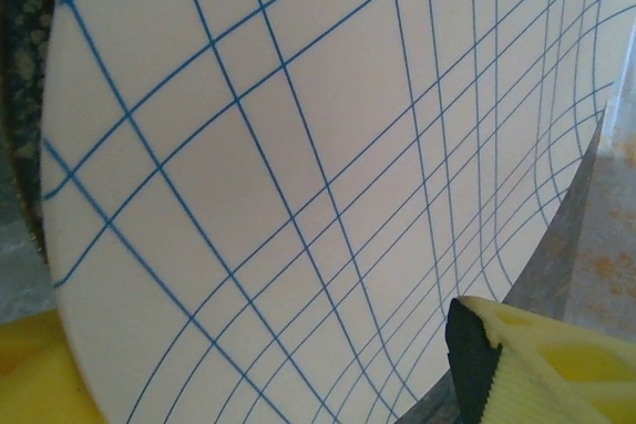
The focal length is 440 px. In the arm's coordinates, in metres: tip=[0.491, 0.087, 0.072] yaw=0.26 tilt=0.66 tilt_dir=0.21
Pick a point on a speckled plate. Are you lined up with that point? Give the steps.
Speckled plate: at (28, 26)
Where the gripper would land, going straight down: (235, 266)
Error right in the picture ≈ -0.028 m
Error up in the picture ≈ 0.060 m
Picture right, in the arm's axes = (cos(yaw), sin(yaw)) = (cos(0.26), sin(0.26)) = (0.966, 0.257)
Picture up, in the arm's axes = (-sin(yaw), cos(yaw)) = (-0.257, 0.966)
Move = error right × picture right + error up × picture up = -0.028 × (0.966, 0.257) + 0.060 × (-0.257, 0.966) = (-0.042, 0.051) m
Target = tip + move = (0.491, 0.087) + (-0.042, 0.051) = (0.449, 0.138) m
Length of the move = √((-0.042)² + 0.051²) = 0.066 m
Lined up (within 0.02 m)? 0.066 ≥ 0.02, so no
